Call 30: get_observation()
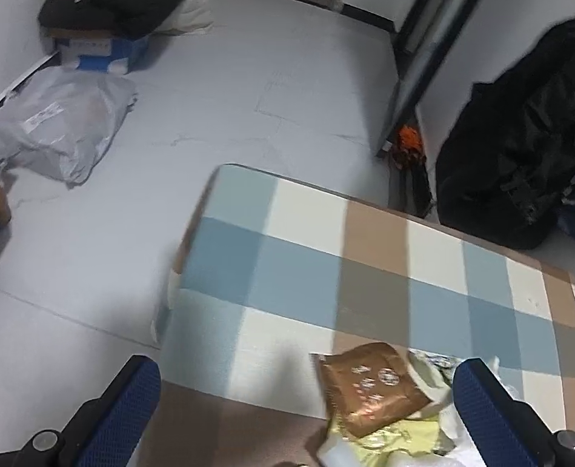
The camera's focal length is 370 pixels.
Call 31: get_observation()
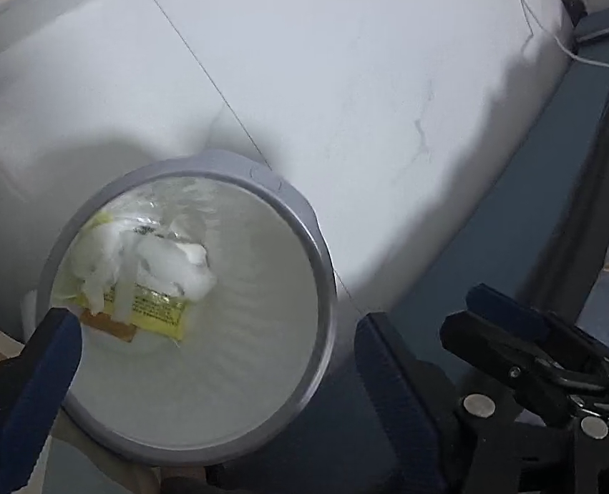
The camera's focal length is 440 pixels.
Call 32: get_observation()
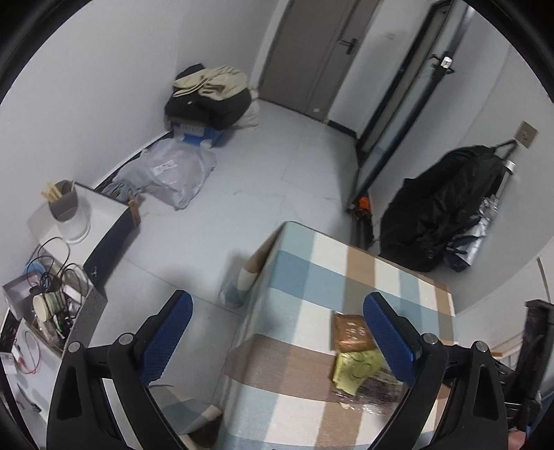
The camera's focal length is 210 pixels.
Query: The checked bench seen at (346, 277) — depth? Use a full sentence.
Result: Measured from the camera, the checked bench seen at (346, 277) is 31.8 cm away.
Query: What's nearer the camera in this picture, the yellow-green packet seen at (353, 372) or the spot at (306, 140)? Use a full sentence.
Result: Of the yellow-green packet seen at (353, 372) and the spot at (306, 140), the lower depth value goes to the yellow-green packet seen at (353, 372).
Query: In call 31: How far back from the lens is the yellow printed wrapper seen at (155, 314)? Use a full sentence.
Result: The picture puts the yellow printed wrapper seen at (155, 314) at a depth of 45.9 cm.
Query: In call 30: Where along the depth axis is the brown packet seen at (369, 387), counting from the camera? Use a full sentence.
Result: The depth of the brown packet seen at (369, 387) is 21.9 cm.
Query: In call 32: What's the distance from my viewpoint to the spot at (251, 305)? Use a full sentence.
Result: Along the camera's viewing axis, the spot at (251, 305) is 36.5 cm out.
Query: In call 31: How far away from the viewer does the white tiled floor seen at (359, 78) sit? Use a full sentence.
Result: The picture puts the white tiled floor seen at (359, 78) at a depth of 62.7 cm.
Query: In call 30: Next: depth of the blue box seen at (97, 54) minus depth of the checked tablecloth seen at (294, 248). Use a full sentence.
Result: The depth gap between the checked tablecloth seen at (294, 248) and the farther blue box seen at (97, 54) is 71.8 cm.
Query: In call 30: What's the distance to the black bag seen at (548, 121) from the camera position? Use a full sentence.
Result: The z-distance from the camera to the black bag seen at (548, 121) is 37.0 cm.
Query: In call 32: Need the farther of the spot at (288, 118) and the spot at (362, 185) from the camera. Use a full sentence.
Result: As for the spot at (288, 118) and the spot at (362, 185), the farther away is the spot at (288, 118).
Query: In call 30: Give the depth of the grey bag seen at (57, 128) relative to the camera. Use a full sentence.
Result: The range from the camera to the grey bag seen at (57, 128) is 68.9 cm.
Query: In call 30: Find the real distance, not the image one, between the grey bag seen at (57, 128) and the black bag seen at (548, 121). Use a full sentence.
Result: A straight line from the grey bag seen at (57, 128) to the black bag seen at (548, 121) would be 89.1 cm long.
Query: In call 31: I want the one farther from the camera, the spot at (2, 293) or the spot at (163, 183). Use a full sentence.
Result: Of the two, the spot at (2, 293) and the spot at (163, 183), the farther is the spot at (2, 293).
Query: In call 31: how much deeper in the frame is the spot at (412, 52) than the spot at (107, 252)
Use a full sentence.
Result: Measured from the camera, the spot at (412, 52) sits behind the spot at (107, 252) by 26.4 cm.
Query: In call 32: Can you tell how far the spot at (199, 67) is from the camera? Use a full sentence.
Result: The spot at (199, 67) lies at roughly 89.0 cm from the camera.
